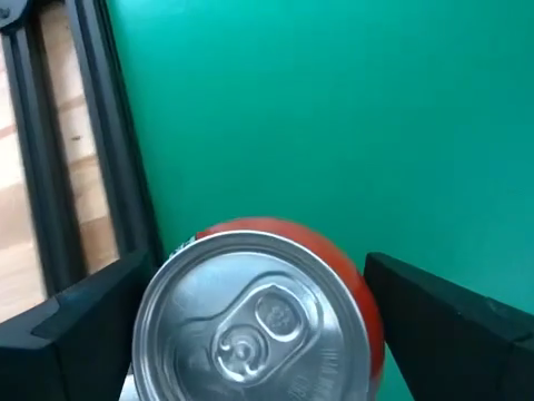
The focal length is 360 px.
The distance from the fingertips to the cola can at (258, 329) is 1.2 inches.
